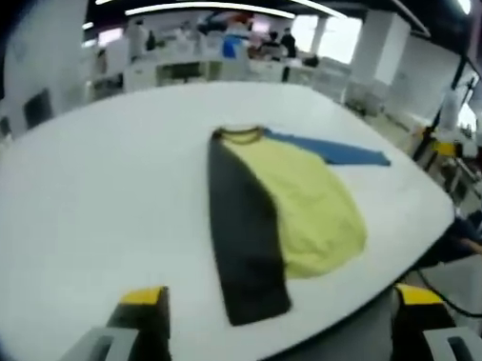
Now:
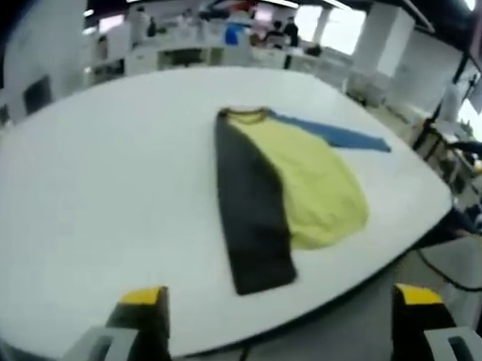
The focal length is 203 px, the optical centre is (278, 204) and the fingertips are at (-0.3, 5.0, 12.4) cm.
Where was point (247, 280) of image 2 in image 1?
[240, 311]
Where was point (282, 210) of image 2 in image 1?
[276, 238]
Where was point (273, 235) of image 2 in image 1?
[267, 265]
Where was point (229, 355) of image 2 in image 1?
out of view
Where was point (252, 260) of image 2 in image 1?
[245, 290]
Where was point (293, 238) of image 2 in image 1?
[288, 267]
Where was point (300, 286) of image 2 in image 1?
[295, 315]
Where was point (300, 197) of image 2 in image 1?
[295, 223]
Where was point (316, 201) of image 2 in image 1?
[312, 226]
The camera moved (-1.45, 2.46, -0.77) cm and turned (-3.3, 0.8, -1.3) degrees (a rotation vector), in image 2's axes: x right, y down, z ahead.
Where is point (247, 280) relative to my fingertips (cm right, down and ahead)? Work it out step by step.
Same point in image 1: (240, 311)
Lens distortion: too large to triangulate
Depth by eye ≈ 24.6 cm
Right of the camera ≈ -4.0 cm
Down from the camera ≈ 9.8 cm
Offset = (right, down, depth) - fingertips = (-4.0, 9.8, 24.6) - (-0.3, 5.0, 12.4) = (-3.7, 4.8, 12.2) cm
Between the fingers? no
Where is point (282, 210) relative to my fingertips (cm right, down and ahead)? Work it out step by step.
Same point in image 1: (276, 238)
Lens distortion: small
Without the rotation = (276, 238) rotated by (3.3, -0.8, 1.3) degrees = (273, 226)
Disparity in y = 226 - 210 = 16 px
Pixels from centre = 226 - 204 = 22 px
Depth = (focal length × move down - pixels from centre × move ahead) / disparity = (203 × 2.46 - 22 × (-0.77)) / 16 = (499.38 - (-16.94)) / 16 = 516.32 / 16 = 32.3 cm
Right of the camera ≈ 0.6 cm
Down from the camera ≈ 1.1 cm
Offset = (right, down, depth) - fingertips = (0.6, 1.1, 32.3) - (-0.3, 5.0, 12.4) = (0.9, -3.9, 19.9) cm
Between the fingers? no
